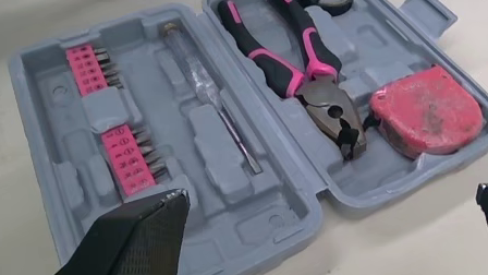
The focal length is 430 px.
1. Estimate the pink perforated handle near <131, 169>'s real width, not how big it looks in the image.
16 mm
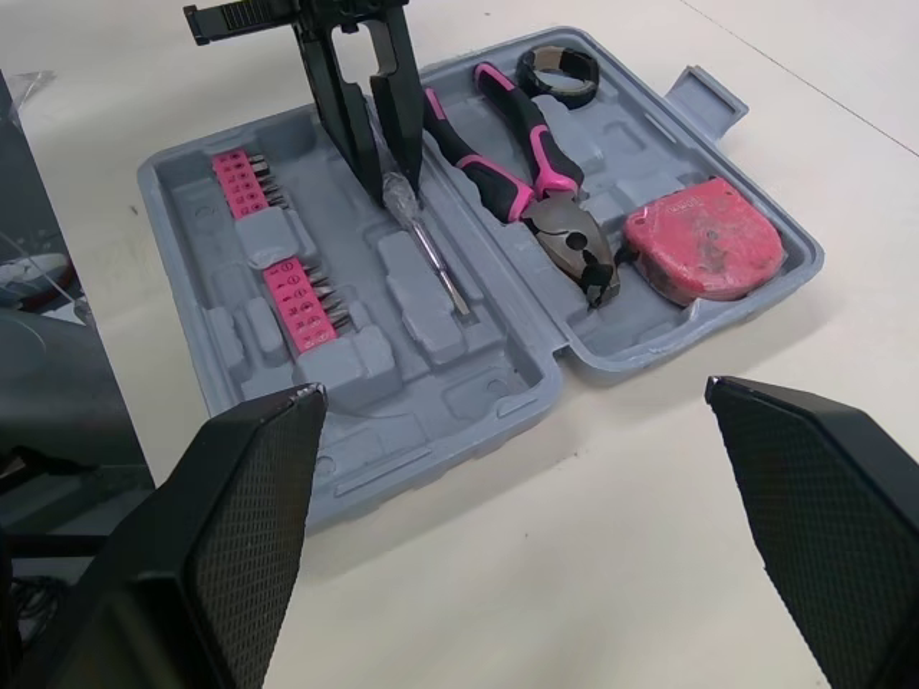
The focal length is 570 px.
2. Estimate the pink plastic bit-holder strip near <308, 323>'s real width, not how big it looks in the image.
16 mm
